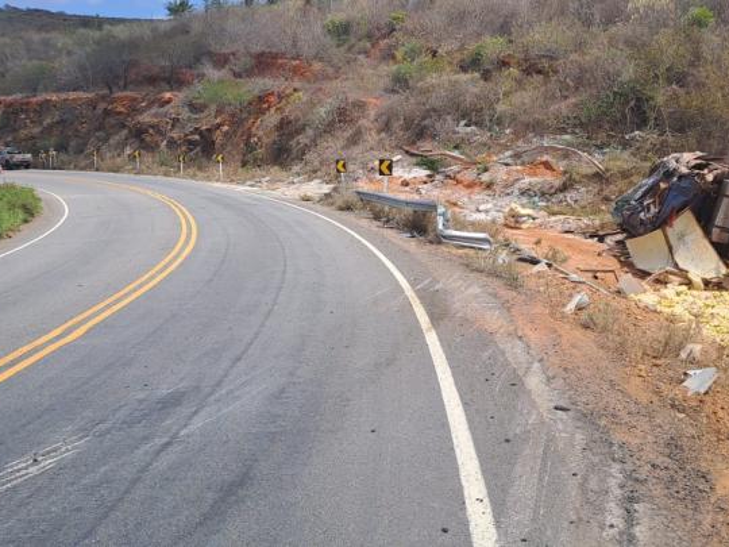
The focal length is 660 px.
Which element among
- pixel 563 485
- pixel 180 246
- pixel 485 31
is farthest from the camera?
pixel 485 31

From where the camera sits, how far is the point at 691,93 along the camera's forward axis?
2066cm

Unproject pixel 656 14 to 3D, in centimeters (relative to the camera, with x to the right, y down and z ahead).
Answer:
(1284, -1137, 2857)

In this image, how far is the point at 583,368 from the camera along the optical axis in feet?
19.9

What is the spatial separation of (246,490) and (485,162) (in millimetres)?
21583

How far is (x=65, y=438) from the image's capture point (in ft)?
15.2

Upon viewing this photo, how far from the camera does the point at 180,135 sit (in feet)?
151

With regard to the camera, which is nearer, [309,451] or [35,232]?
[309,451]

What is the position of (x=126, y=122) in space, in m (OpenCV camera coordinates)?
(-17.88, -11.39, 50.73)

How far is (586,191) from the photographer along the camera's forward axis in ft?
59.9

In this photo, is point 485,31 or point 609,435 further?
point 485,31

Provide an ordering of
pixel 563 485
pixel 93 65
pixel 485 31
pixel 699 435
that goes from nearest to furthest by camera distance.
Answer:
1. pixel 563 485
2. pixel 699 435
3. pixel 485 31
4. pixel 93 65

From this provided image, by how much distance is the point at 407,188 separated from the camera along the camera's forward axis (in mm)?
24376

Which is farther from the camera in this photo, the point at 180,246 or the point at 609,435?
the point at 180,246

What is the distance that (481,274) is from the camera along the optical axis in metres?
10.5

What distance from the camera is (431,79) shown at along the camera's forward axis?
108ft

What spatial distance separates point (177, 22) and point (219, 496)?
6487 centimetres

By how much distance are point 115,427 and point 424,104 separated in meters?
28.2

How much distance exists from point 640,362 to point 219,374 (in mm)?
3921

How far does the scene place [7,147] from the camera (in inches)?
2106

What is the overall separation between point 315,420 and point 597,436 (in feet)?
6.61

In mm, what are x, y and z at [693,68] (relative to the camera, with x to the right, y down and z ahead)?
(11482, -7159, 22665)

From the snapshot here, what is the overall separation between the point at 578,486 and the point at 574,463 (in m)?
0.32
